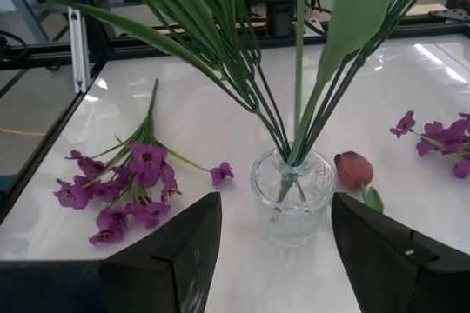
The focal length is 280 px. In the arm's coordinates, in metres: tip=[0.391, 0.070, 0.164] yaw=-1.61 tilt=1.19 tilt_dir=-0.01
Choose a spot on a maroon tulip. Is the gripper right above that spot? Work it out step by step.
Maroon tulip: at (353, 169)
Going straight down, the gripper lands: below the image
Error right in the image ≈ 0.087 m
Error up in the image ≈ 0.147 m
Image right, in the arm's axes = (cos(yaw), sin(yaw)) = (cos(-1.61), sin(-1.61)) = (-0.039, -0.999)
Image up, in the arm's axes = (-sin(yaw), cos(yaw)) = (0.999, -0.039)
Move = error right × image right + error up × image up = 0.087 × (-0.039, -0.999) + 0.147 × (0.999, -0.039) = (0.143, -0.093) m
Target = tip + move = (0.391, 0.070) + (0.143, -0.093) = (0.534, -0.023) m
Distance to move = √(0.143² + (-0.093)²) = 0.171 m
Lined up (within 0.02 m)? 0.171 ≥ 0.02, so no
